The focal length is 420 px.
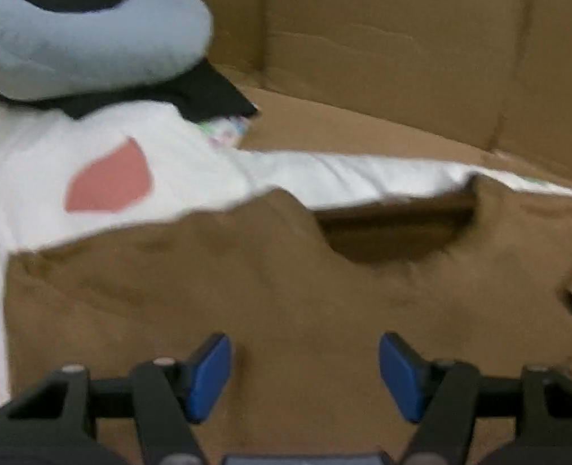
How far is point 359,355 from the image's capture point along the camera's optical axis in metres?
0.247

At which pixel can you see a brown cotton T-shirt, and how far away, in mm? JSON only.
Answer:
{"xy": [365, 309], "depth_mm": 268}

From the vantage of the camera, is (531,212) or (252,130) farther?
(252,130)

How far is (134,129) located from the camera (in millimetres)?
318

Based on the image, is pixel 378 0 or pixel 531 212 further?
pixel 378 0

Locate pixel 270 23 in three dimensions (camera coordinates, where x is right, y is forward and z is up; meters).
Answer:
(-0.021, 0.460, 0.251)

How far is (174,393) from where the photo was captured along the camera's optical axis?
0.090 m

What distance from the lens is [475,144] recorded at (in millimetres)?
454

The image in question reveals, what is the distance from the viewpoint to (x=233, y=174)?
0.353 metres

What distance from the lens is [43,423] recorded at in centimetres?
6.5

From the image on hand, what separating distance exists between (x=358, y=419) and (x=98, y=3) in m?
0.435

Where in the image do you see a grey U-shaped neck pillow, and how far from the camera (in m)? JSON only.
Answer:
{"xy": [83, 27], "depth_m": 0.305}

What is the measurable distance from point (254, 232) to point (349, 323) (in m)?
0.087

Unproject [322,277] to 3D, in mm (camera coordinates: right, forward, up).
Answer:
(24, 277, -30)

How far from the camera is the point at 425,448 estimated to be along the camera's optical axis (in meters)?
0.061

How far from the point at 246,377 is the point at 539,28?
418 millimetres

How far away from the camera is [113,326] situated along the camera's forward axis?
23.4 centimetres

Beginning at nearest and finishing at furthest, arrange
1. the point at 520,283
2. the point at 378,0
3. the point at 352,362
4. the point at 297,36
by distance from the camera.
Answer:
the point at 352,362, the point at 520,283, the point at 378,0, the point at 297,36

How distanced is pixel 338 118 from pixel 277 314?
297 mm
